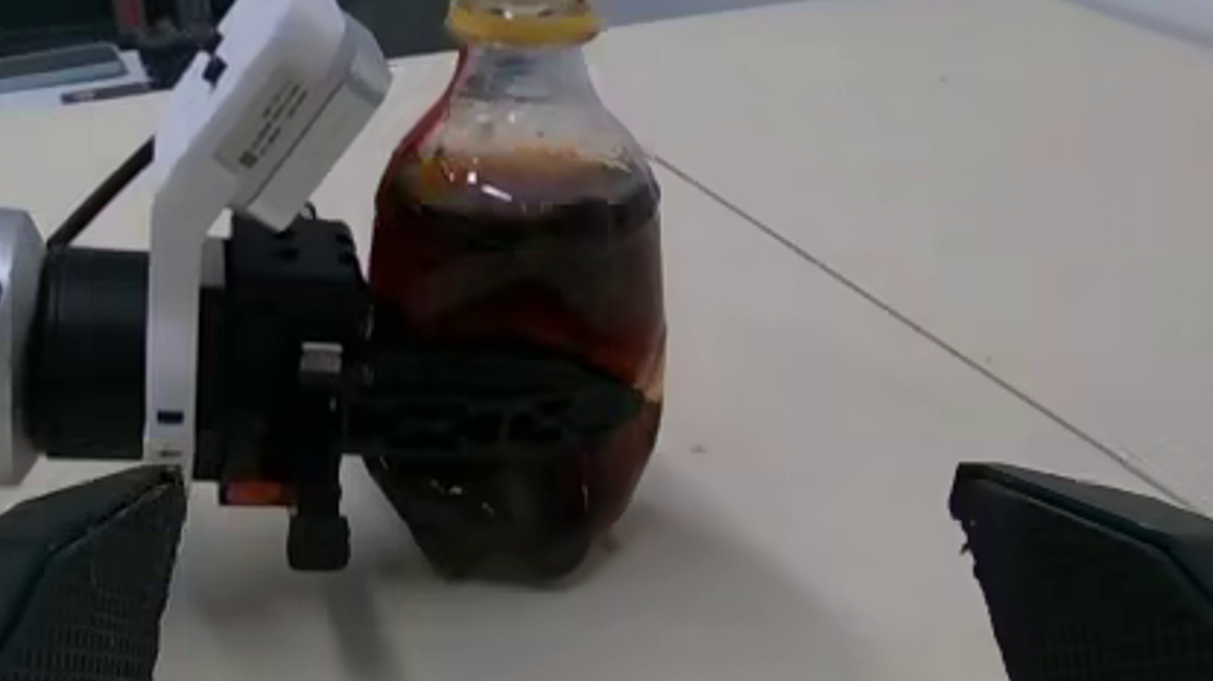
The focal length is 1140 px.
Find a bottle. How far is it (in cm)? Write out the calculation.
Pixel: (515, 200)
Opposite edges: (372, 258), (659, 258)
Size in the image = 659 - 372 = 287 px
True size: about 6.6 cm
Depth = focal length * true size / size in the image = 1140 * 6.6 / 287 = 26.2 cm
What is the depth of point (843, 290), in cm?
42.4
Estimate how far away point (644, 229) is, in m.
0.256
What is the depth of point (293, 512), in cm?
26.4
